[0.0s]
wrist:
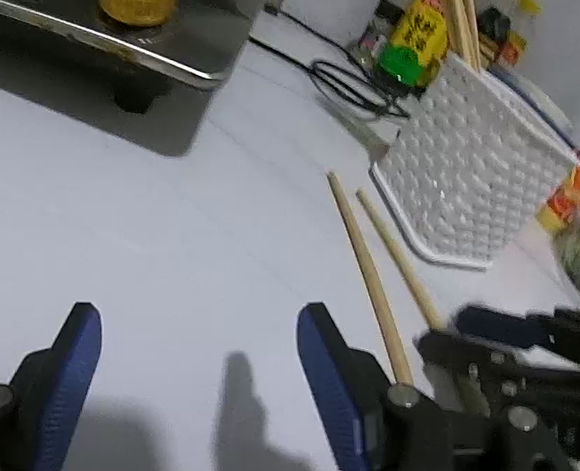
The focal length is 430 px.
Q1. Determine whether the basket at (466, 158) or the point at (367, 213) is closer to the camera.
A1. basket at (466, 158)

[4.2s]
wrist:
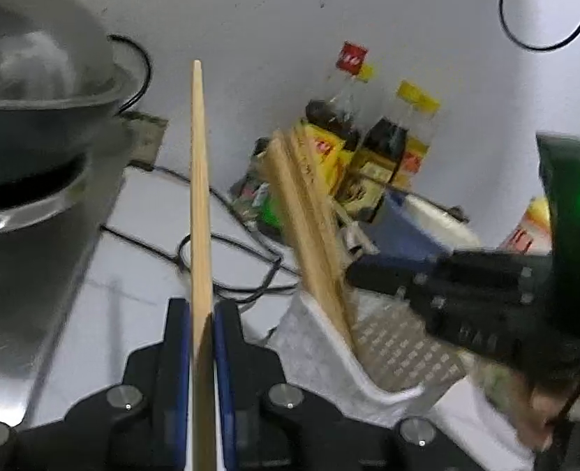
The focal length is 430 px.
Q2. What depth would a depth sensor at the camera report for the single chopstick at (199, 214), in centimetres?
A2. 15.1

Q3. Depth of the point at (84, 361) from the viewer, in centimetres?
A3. 27.5

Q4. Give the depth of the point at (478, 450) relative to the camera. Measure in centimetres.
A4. 36.3

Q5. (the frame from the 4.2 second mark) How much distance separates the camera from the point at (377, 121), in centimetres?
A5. 62.5

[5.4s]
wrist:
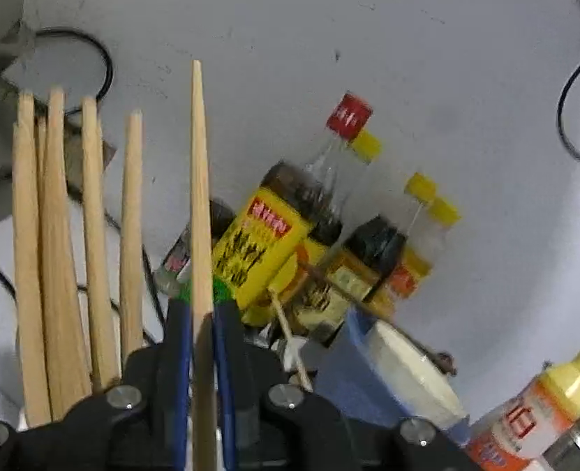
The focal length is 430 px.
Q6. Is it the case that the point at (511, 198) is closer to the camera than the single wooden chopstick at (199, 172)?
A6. no

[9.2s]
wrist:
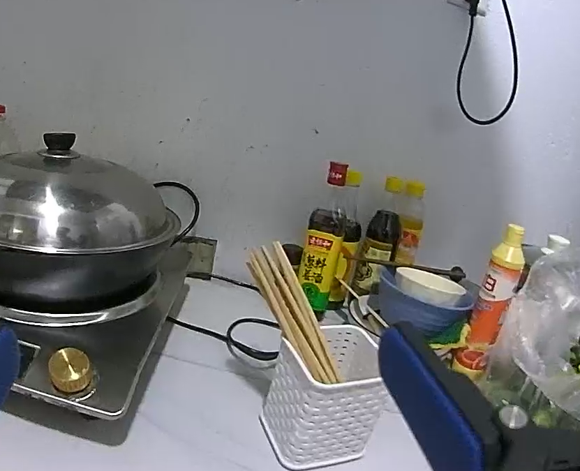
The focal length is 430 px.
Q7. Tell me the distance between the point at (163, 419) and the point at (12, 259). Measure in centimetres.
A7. 23.3

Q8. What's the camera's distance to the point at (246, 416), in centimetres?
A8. 46.1

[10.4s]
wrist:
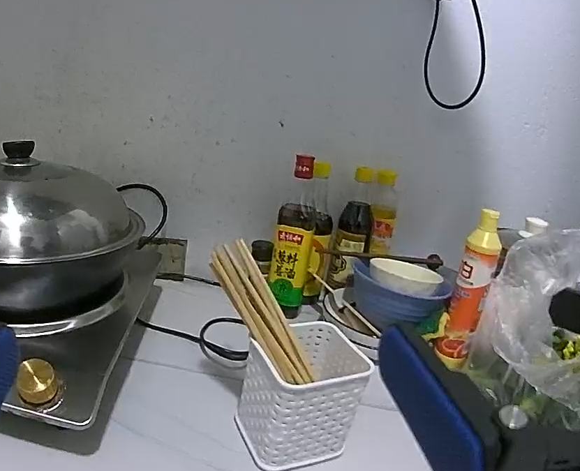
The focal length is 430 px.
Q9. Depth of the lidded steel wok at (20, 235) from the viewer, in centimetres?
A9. 36.8

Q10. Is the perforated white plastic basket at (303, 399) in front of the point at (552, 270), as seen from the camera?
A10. yes

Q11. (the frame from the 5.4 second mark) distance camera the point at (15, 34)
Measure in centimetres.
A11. 22.7

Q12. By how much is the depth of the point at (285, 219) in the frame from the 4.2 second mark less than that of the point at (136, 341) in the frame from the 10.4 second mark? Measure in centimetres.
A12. 31.7

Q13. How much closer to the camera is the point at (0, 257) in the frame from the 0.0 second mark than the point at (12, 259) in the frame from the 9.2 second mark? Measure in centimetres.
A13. 20.8

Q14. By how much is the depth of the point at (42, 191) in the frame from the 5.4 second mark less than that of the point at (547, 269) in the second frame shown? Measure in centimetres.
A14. 12.7

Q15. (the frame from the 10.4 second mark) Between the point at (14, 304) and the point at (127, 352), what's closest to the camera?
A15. point at (14, 304)

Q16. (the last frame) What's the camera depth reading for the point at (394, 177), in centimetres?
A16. 75.2

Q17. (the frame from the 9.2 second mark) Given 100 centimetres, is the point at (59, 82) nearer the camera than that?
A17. yes

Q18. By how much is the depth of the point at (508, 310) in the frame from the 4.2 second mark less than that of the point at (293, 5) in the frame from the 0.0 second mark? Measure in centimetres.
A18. 40.3

